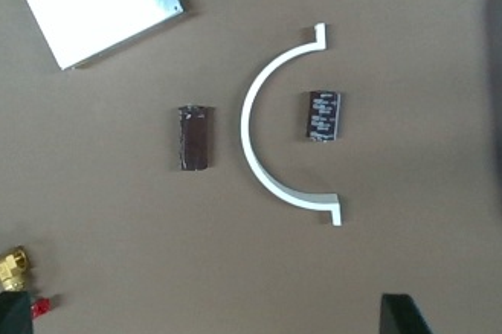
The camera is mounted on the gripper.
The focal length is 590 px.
Would a rule saying the gripper must be to the left of the white curved bracket, in the camera's view, be satisfied?
=> Yes
Would an arrow drawn from the gripper pointing away from the white curved bracket aim to the left or right?
=> Left
